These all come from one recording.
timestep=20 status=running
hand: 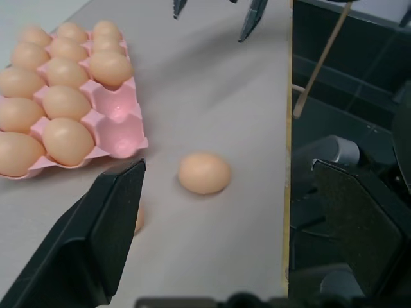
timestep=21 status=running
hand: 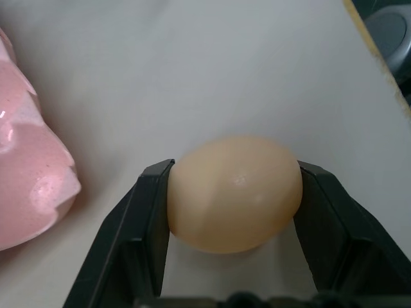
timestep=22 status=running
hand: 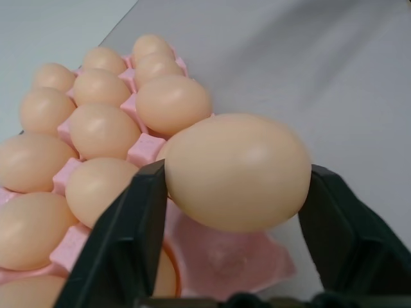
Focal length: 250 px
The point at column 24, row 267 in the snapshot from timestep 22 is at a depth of 11.0 centimetres.
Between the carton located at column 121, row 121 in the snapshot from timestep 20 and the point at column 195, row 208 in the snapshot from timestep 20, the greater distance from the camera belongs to the carton located at column 121, row 121 in the snapshot from timestep 20.
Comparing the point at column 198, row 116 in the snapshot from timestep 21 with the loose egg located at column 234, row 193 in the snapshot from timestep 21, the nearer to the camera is the loose egg located at column 234, row 193 in the snapshot from timestep 21.
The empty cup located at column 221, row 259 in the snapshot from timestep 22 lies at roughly 13.0 centimetres from the camera.
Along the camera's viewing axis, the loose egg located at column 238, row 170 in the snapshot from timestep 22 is 7.6 centimetres out.
